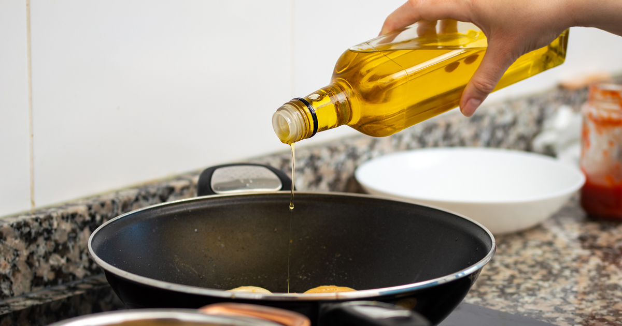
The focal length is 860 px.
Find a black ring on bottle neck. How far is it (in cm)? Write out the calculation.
Position in the image: (311, 115)
Endpoints: (301, 97), (316, 131)
Size in the image = sqrt((316 - 301)**2 + (131 - 97)**2) = 37 px
Real size ~ 2.8 cm
Distance = focal length * real size / size in the image = 860 * 2.8 / 37 = 65.1 cm
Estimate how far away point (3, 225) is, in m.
0.664
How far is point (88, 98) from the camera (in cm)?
72.2
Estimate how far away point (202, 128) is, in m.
0.826
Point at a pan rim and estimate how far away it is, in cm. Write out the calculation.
Position in the image: (293, 296)
Endpoints: (90, 255), (485, 262)
Size in the image = sqrt((485 - 90)**2 + (262 - 255)**2) = 395 px
Real size ~ 24.1 cm
Distance = focal length * real size / size in the image = 860 * 24.1 / 395 = 52.5 cm
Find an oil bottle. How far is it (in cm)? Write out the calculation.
Position in the image: (401, 79)
Endpoints: (272, 119), (566, 32)
Size in the image = sqrt((566 - 272)**2 + (119 - 32)**2) = 307 px
Real size ~ 24.6 cm
Distance = focal length * real size / size in the image = 860 * 24.6 / 307 = 68.9 cm
